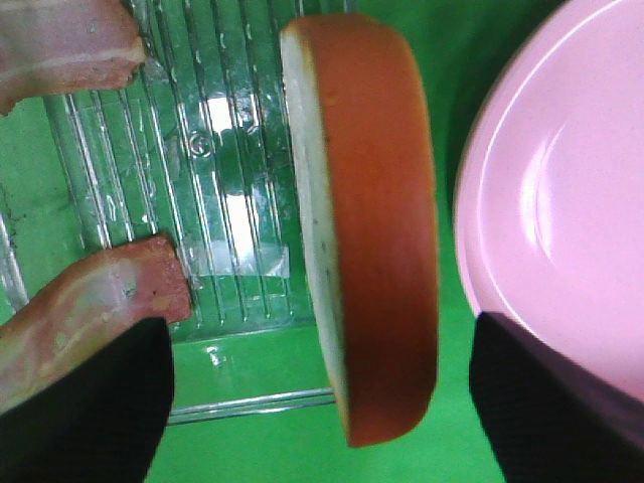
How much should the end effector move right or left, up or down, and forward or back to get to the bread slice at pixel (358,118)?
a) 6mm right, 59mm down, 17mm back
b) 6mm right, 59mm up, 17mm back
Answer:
b
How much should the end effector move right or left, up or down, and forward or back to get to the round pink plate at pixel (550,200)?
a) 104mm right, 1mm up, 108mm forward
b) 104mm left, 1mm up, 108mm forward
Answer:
a
